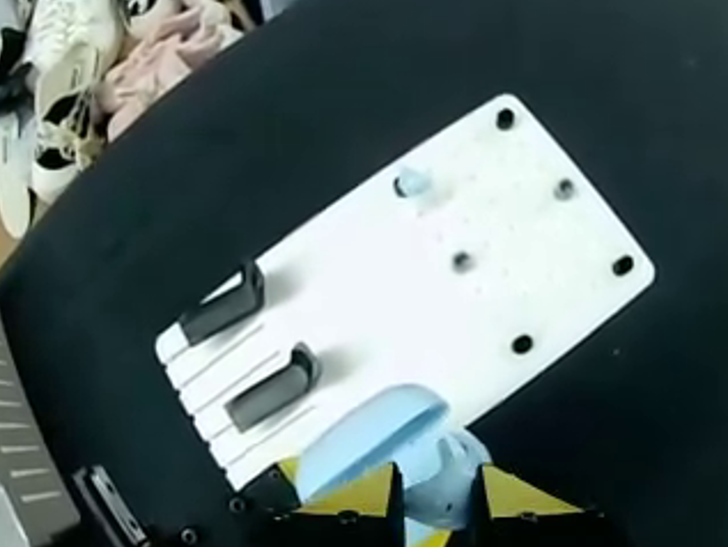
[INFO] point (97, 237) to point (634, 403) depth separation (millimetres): 96
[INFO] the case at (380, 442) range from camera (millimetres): 118
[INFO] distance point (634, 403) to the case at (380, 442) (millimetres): 216
